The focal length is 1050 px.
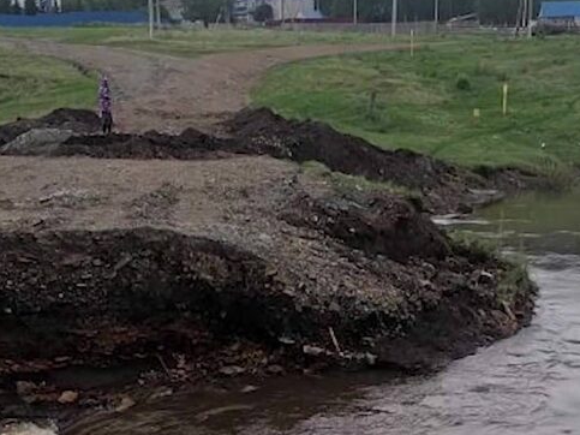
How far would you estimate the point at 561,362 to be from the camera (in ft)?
50.5

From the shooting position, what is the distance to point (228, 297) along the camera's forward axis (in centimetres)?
1473

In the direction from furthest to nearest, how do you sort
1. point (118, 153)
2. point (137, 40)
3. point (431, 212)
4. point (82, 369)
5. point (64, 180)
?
1. point (137, 40)
2. point (431, 212)
3. point (118, 153)
4. point (64, 180)
5. point (82, 369)

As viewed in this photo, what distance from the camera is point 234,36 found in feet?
218

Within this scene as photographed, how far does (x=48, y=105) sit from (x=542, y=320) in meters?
21.4

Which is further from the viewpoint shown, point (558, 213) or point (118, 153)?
point (558, 213)

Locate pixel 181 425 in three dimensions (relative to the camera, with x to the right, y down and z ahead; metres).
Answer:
(-1.33, 2.57, 12.92)

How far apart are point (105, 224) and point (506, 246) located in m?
12.1

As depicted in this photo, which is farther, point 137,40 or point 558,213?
point 137,40

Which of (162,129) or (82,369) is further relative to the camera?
(162,129)

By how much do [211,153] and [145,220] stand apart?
7.88 metres

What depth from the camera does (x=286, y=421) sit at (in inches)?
516

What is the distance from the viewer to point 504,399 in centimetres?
1377

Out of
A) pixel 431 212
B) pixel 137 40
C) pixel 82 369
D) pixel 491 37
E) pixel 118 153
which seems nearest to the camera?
pixel 82 369

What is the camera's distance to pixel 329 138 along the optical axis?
28449mm

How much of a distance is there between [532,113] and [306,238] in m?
30.1

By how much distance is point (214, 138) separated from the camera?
25.0 meters

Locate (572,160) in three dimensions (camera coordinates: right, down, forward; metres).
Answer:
(10.40, -2.10, 38.58)

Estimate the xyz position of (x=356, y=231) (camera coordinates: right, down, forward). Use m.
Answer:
(1.08, 0.23, 17.11)

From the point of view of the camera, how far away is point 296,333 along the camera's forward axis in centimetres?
1473

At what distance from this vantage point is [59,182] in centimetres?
1862

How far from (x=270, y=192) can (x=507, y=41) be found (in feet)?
168

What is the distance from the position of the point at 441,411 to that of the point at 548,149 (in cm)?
2752
